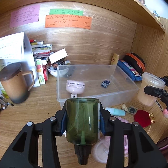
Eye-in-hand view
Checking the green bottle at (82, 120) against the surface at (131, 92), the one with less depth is the green bottle at (82, 120).
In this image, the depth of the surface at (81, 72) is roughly 32 cm.
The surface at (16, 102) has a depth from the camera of 19 cm.
